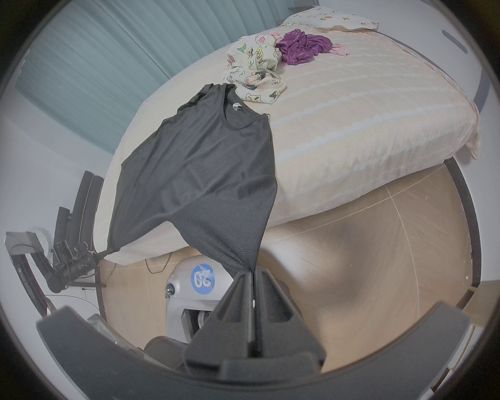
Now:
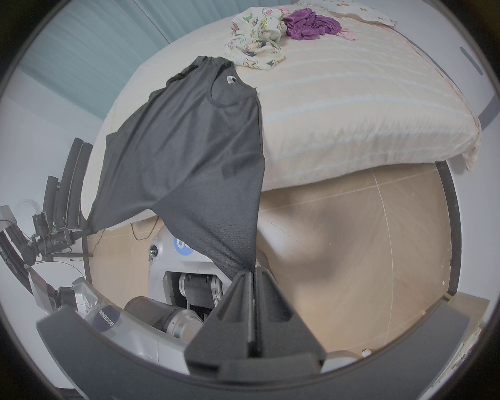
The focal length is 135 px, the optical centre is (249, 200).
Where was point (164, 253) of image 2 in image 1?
[181, 291]
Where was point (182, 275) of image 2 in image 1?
[201, 312]
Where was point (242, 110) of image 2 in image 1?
[253, 150]
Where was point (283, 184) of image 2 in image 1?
[299, 216]
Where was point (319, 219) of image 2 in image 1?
[337, 241]
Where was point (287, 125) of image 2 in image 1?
[301, 163]
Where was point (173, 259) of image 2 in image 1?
[191, 298]
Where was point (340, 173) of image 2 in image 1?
[355, 197]
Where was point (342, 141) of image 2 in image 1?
[357, 170]
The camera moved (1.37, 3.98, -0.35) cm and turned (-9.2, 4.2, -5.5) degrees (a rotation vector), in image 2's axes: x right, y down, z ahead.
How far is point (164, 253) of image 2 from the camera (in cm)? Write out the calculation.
In image 1: (181, 291)
Lens distortion: too large to triangulate
Depth by eye ≈ 40.3 cm
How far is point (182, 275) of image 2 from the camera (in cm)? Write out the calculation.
In image 1: (201, 312)
Lens distortion: too large to triangulate
Depth by eye ≈ 43.9 cm
